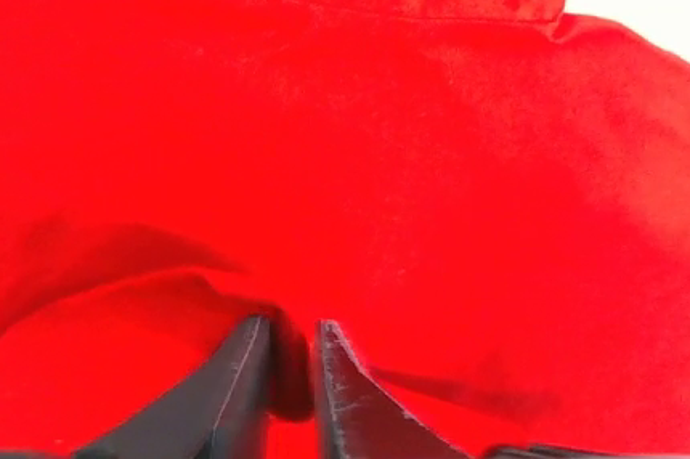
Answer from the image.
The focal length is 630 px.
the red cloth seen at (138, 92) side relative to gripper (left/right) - Left
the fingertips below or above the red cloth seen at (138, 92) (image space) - Below
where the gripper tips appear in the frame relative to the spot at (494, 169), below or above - Below
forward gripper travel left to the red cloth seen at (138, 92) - 6.9 centimeters
